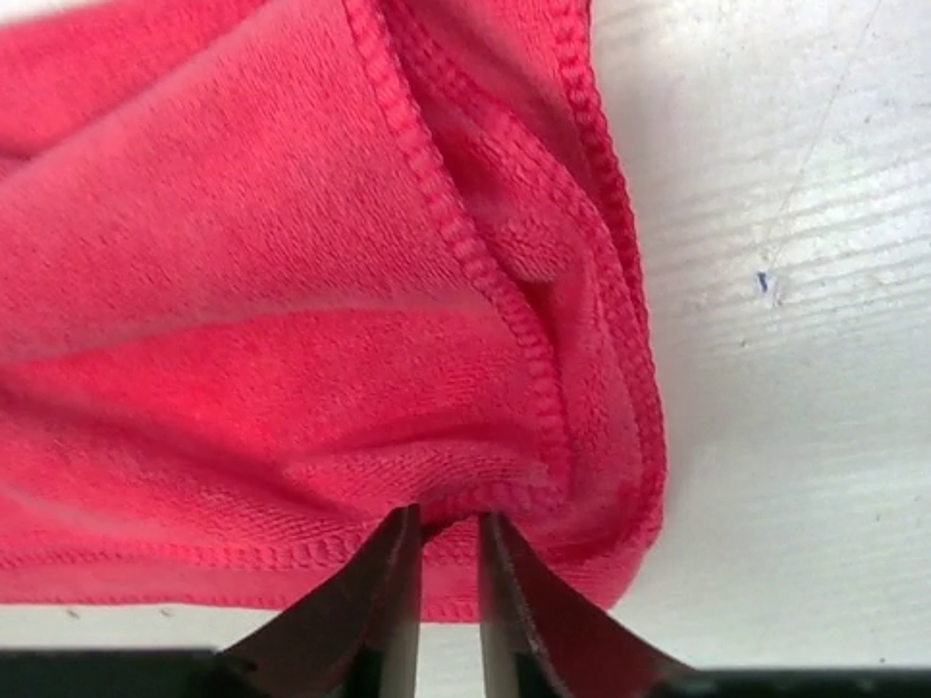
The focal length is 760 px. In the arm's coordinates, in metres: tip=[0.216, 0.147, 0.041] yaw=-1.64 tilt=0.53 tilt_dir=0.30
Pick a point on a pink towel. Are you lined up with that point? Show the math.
Pink towel: at (218, 268)
Where the gripper would land: (462, 496)
Offset right in the image ≈ -0.038 m
Offset up in the image ≈ 0.051 m
Image right, in the arm's axes = (cos(yaw), sin(yaw)) = (cos(-1.64), sin(-1.64)) = (-0.069, -0.998)
Image up, in the arm's axes = (-sin(yaw), cos(yaw)) = (0.998, -0.069)
Move = offset right × image right + offset up × image up = -0.038 × (-0.069, -0.998) + 0.051 × (0.998, -0.069) = (0.054, 0.034) m
Goal = tip + move = (0.216, 0.147) + (0.054, 0.034) = (0.270, 0.181) m
Length of the move = √(0.054² + 0.034²) = 0.064 m
Lined up (within 0.02 m)? 0.064 ≥ 0.02, so no
